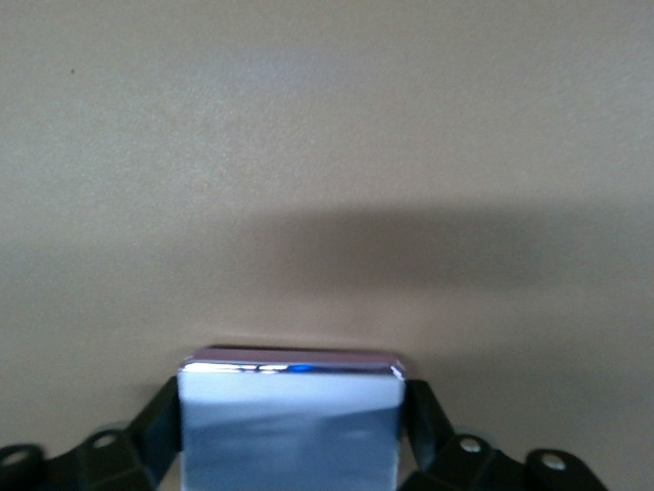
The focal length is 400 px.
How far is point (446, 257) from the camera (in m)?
0.138
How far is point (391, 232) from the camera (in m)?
0.137
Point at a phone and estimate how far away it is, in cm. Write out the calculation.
Position in the image: (278, 419)
Edges: (181, 418), (399, 418)
Span in pixels = 399 − 181 = 218 px
True span ≈ 7.1 cm
Depth = focal length × true span / span in pixels = 400 × 7.1 / 218 = 13.0 cm
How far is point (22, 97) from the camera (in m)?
0.136
